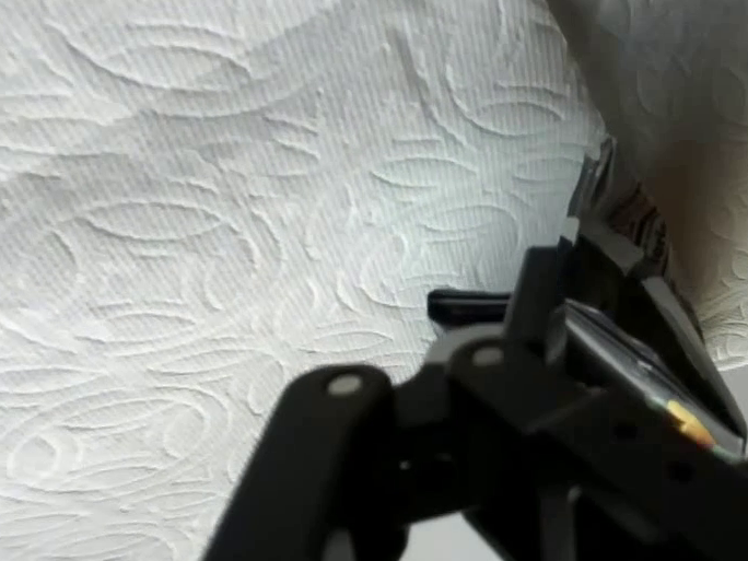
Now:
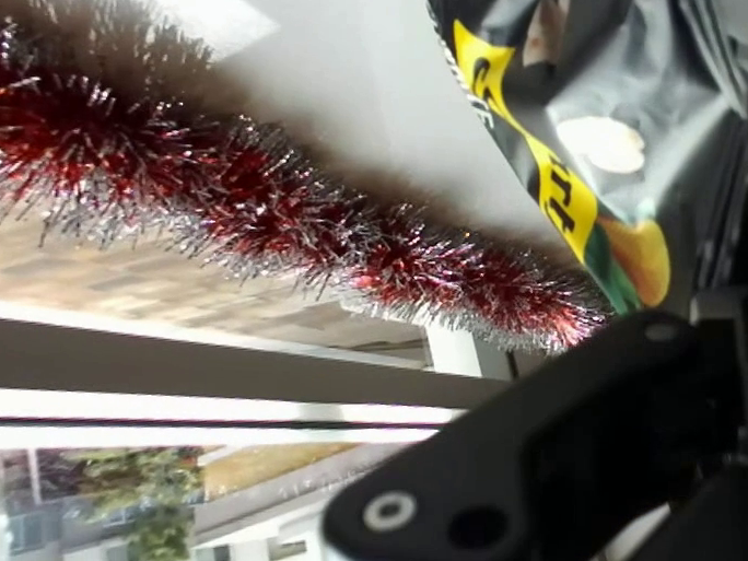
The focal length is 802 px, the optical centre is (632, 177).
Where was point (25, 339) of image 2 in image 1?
out of view
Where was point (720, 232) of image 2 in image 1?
moved
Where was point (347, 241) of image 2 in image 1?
out of view
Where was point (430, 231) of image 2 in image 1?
out of view
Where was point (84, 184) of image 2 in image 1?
out of view
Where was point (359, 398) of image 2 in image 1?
out of view
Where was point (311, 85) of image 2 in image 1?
out of view
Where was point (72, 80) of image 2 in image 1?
out of view
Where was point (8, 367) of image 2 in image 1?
out of view
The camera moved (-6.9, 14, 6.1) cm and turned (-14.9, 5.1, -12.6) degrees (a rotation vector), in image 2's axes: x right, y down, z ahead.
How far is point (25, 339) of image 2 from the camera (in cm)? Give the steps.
Match in image 1: out of view, so can't triangulate
Depth by eye: about 48.2 cm
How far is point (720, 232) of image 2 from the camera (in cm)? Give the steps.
Match in image 1: it moved, so can't triangulate
Depth by eye: about 14.8 cm
